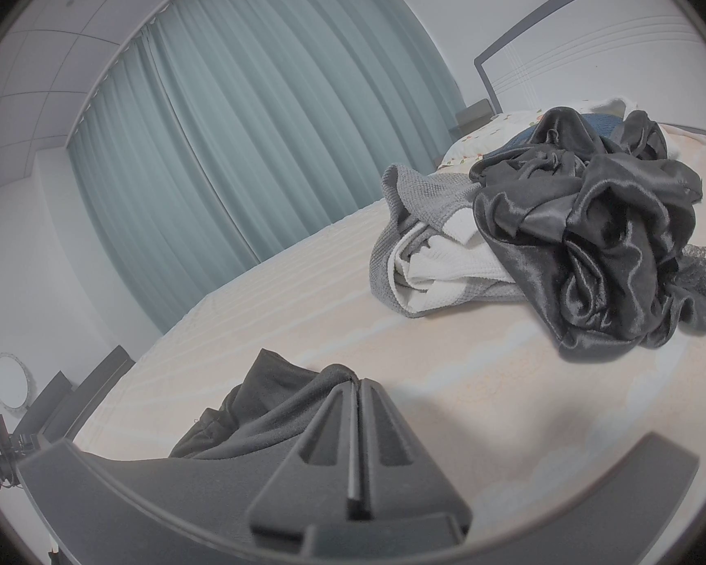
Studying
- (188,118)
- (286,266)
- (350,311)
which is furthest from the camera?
(188,118)

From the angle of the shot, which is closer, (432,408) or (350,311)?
(432,408)

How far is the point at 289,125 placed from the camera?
1.071m

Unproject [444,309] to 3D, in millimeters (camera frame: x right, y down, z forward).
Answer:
(76, 23, 167)

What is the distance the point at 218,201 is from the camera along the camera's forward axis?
1.282 meters

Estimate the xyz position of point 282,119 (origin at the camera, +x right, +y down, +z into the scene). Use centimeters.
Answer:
(-43.2, -99.8, 105.3)

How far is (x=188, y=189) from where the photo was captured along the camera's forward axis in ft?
4.050

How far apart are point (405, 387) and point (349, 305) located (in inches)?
5.46

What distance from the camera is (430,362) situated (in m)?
0.133

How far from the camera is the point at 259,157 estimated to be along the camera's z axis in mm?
1157

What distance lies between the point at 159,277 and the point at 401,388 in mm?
2324

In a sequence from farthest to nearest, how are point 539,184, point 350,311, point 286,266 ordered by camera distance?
point 286,266
point 350,311
point 539,184

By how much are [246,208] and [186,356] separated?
3.802 ft

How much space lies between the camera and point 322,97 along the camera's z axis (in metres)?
0.996

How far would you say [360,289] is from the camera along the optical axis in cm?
27.6

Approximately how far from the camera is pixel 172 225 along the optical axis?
1.348 meters

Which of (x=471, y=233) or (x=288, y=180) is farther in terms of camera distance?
(x=288, y=180)

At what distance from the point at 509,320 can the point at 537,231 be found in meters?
0.069

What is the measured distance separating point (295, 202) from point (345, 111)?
0.644m

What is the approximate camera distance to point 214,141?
1.094 metres

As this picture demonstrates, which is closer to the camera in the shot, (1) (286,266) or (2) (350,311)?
(2) (350,311)

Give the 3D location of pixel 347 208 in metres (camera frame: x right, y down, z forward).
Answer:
(-0.032, -0.463, 1.292)

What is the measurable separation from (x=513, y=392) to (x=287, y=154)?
144.7cm
